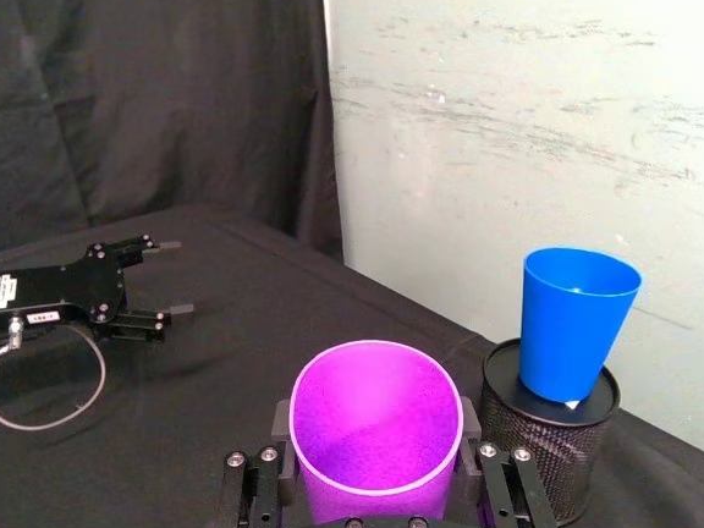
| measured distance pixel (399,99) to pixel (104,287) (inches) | 25.4 |
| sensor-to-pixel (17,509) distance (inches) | 13.2 |
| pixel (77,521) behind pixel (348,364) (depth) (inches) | 6.4 |
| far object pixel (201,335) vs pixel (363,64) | pixel (363,64) |
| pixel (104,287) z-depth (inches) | 15.1 |
